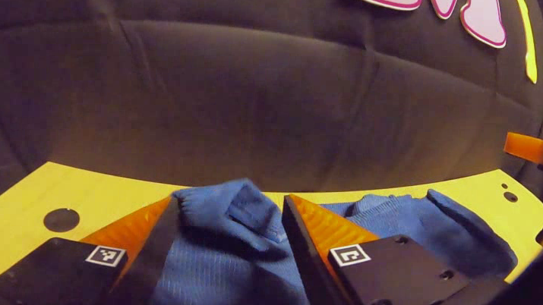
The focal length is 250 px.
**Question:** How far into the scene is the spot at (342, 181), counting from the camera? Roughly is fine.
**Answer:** 347mm

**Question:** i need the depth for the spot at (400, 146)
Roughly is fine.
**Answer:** 317mm

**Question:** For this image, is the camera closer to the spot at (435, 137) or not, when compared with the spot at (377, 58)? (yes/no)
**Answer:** no

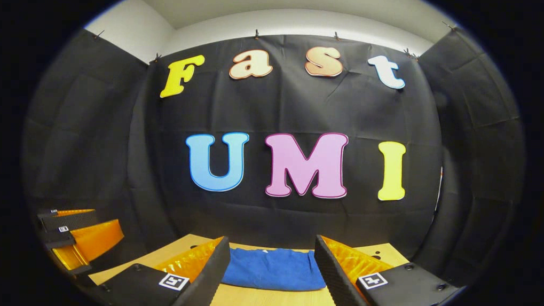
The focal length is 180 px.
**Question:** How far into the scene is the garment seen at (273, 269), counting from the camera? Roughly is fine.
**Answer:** 534mm

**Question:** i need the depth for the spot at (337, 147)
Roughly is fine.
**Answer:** 714mm

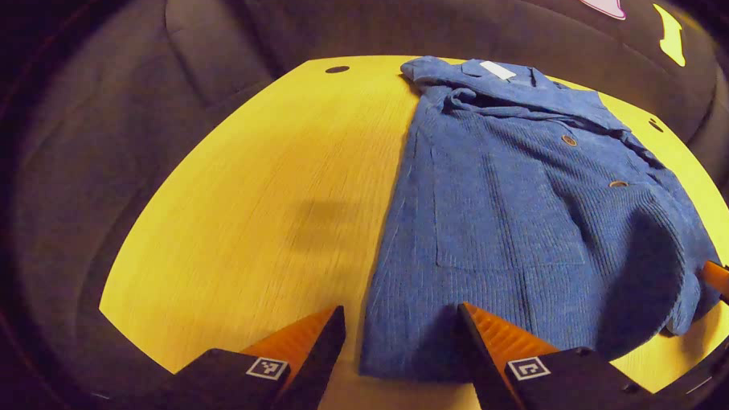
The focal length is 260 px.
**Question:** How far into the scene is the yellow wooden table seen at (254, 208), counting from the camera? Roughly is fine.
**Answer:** 215mm

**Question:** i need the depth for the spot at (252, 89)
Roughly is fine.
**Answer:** 587mm

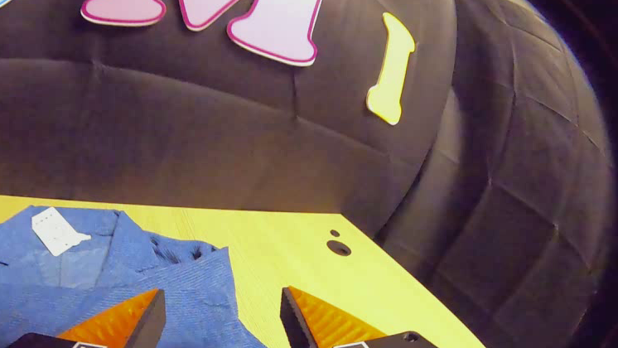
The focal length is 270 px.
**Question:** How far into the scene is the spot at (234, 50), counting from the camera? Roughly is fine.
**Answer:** 335mm

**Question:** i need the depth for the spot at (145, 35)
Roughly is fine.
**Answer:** 250mm

